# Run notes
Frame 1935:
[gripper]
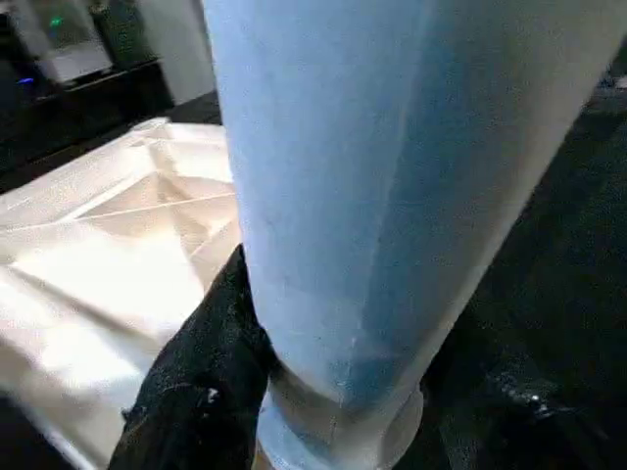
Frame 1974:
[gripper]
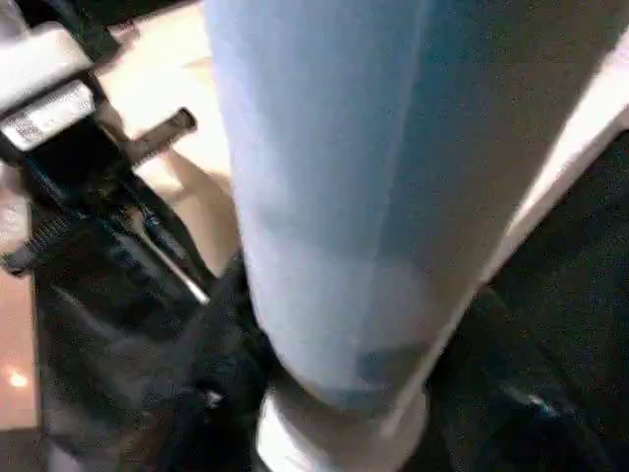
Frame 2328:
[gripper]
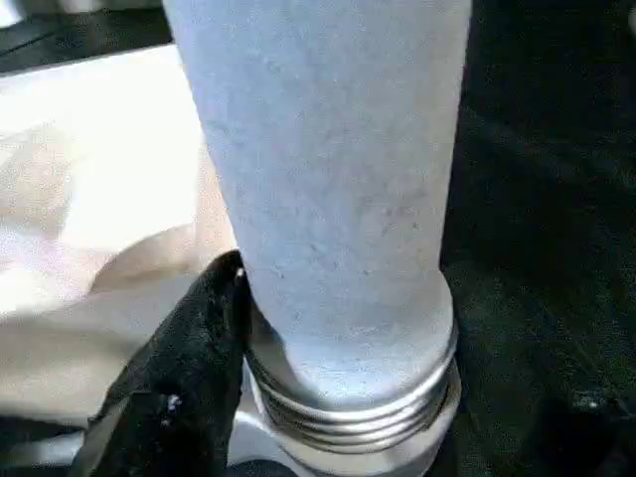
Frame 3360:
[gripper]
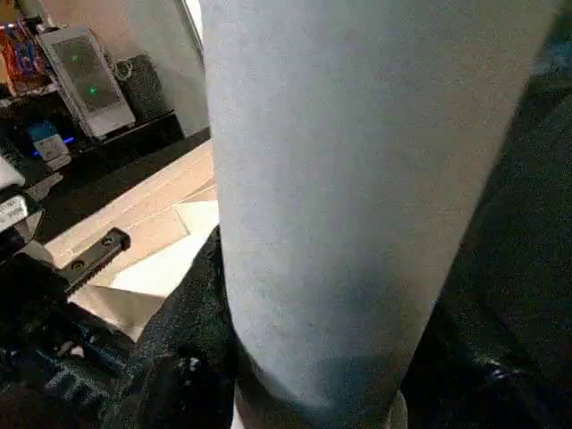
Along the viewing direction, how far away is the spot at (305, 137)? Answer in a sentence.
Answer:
The distance between the lens and the spot at (305, 137) is 4.2 cm.
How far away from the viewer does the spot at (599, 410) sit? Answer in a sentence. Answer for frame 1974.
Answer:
From where the picture was taken, the spot at (599, 410) is about 16.8 cm away.
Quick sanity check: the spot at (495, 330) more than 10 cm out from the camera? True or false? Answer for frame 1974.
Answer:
False.
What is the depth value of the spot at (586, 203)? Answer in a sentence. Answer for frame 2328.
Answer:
From the lens, the spot at (586, 203) is about 19.2 cm away.
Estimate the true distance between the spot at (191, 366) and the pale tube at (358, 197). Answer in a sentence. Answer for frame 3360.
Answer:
As the crow flies, the spot at (191, 366) to the pale tube at (358, 197) is 4.2 cm.
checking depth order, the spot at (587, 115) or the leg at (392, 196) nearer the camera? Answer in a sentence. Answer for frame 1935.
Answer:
Of the spot at (587, 115) and the leg at (392, 196), the shallower in depth is the leg at (392, 196).
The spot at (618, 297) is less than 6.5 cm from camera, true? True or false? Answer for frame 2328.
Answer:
False.
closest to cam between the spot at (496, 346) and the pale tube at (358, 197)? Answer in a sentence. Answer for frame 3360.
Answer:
For the spot at (496, 346) versus the pale tube at (358, 197), closer to the camera is the pale tube at (358, 197).
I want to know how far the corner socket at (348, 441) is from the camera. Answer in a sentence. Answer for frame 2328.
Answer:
The distance from the camera to the corner socket at (348, 441) is 7.7 cm.
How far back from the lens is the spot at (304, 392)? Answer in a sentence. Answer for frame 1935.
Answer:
Seen from the camera, the spot at (304, 392) lies at a depth of 8.2 cm.
